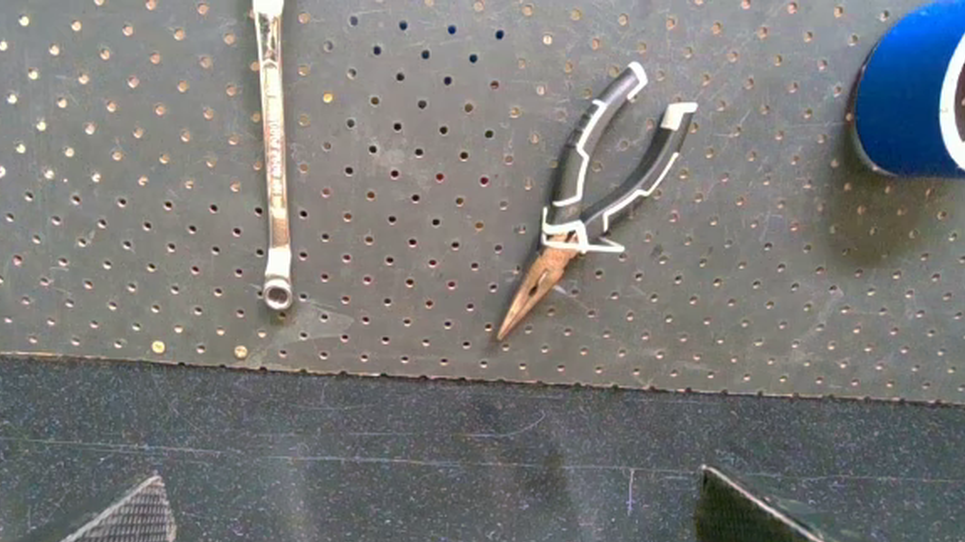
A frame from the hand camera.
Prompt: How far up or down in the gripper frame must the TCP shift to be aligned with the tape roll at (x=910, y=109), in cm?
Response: 3.8 centimeters up.

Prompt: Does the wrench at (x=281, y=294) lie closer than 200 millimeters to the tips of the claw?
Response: No.

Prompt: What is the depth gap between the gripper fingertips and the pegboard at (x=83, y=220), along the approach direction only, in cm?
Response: ~22.1 centimeters.

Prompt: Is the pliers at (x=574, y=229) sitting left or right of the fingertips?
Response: Right.

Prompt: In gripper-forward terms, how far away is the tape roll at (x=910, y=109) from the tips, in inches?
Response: ~9.6 inches.

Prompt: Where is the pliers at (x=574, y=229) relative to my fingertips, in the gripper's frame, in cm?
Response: 7.3 centimeters to the right, 2.7 centimeters down, 23.2 centimeters forward.

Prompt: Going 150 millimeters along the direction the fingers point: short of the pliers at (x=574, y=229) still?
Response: Yes.

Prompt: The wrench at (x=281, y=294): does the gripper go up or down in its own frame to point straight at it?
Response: Down.

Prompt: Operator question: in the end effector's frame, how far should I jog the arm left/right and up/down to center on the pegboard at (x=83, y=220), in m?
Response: 0.212 meters to the left, 0.024 meters down.

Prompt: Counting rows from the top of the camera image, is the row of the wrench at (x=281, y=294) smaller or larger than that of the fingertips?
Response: Smaller.

